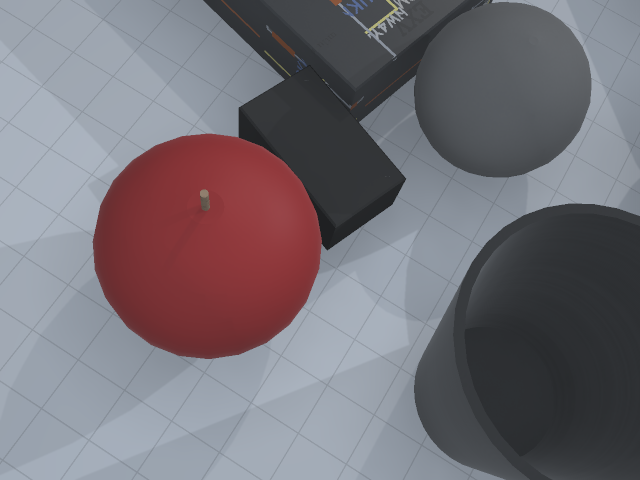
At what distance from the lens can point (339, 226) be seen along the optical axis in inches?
10.36

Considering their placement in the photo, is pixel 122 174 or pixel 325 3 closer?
pixel 122 174

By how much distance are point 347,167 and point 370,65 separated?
4.2 centimetres

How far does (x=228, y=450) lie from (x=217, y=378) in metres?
0.026

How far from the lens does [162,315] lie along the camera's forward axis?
0.214 meters

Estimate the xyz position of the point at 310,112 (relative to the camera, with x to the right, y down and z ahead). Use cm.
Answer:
(-0.4, -5.0, 27.5)

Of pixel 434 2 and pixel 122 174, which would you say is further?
pixel 434 2

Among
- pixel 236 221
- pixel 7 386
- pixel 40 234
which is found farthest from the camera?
pixel 40 234

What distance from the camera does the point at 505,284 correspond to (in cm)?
24.0

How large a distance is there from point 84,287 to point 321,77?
0.124 m

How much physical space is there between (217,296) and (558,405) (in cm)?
14.2

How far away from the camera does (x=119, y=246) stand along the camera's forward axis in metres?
0.214

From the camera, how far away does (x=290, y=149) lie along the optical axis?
269 mm

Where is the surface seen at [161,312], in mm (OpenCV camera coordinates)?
(-48, 22, 213)

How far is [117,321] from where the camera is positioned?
268mm

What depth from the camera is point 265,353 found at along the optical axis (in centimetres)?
27.0

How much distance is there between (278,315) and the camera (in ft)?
0.739

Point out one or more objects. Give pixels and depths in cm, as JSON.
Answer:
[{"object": "box", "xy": [323, 152], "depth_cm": 27.0}]
